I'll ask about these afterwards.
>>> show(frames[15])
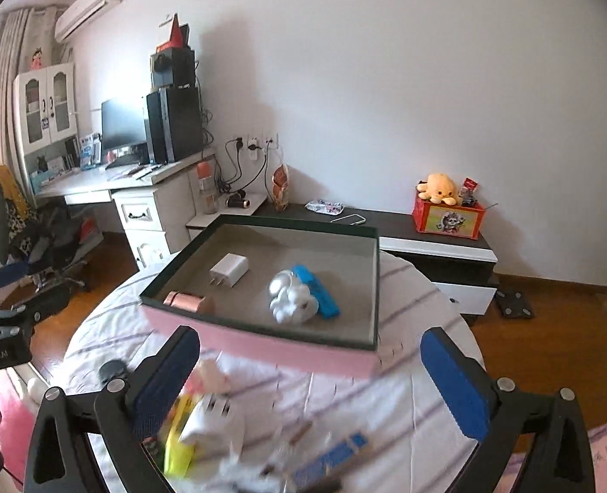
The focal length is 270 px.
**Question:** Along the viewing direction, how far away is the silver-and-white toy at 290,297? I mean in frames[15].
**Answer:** 286 mm.

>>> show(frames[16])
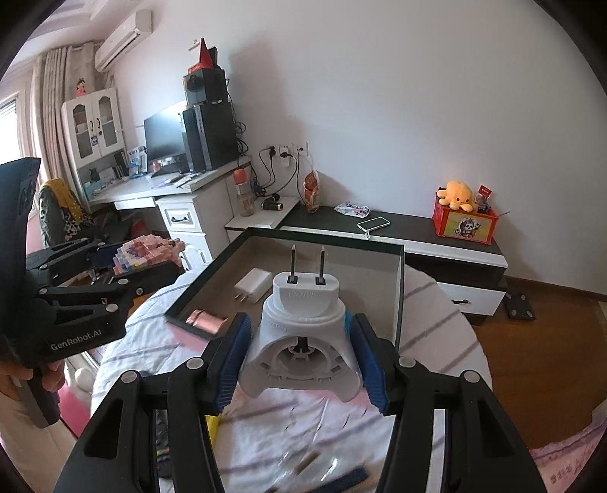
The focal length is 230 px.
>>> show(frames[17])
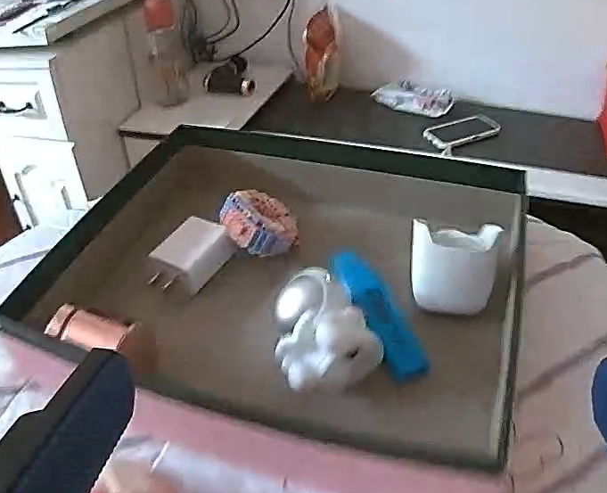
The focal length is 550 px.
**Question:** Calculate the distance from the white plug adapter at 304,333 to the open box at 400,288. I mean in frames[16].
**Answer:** 224 mm.

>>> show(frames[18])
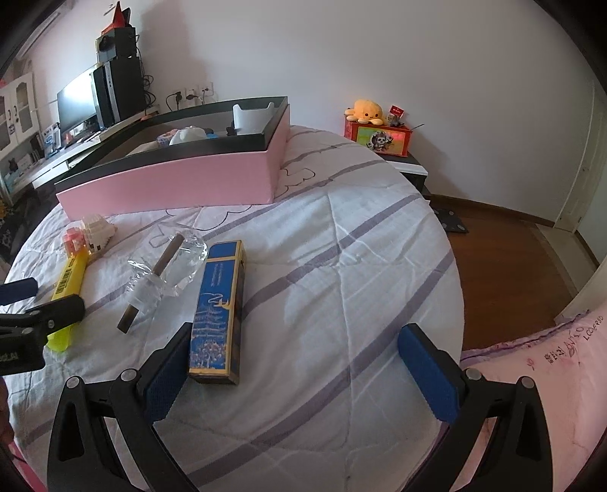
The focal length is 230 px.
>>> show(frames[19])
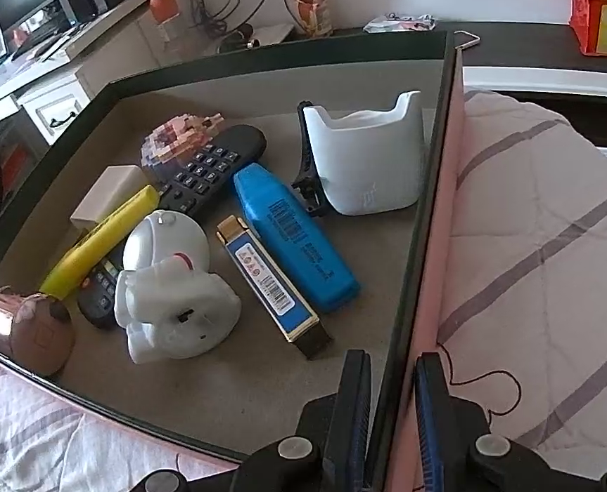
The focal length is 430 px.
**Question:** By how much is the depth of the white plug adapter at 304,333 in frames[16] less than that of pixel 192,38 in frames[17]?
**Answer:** 1283 mm.

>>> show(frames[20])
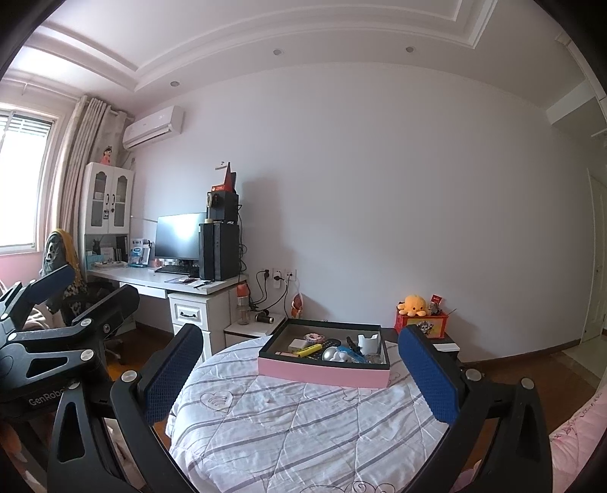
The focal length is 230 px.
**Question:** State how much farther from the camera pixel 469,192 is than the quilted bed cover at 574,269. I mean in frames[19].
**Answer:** 44 mm.

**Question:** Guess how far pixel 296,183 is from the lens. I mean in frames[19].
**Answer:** 212 mm.

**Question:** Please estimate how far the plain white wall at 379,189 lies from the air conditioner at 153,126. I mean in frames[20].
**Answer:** 2152 mm.

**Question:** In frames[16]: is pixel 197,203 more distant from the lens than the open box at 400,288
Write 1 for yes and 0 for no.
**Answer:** 1

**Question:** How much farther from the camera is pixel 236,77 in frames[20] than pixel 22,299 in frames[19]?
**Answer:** 1463 mm.

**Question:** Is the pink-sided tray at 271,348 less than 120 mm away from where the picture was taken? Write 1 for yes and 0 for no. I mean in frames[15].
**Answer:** 0

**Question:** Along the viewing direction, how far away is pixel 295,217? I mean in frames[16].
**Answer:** 1260 mm.

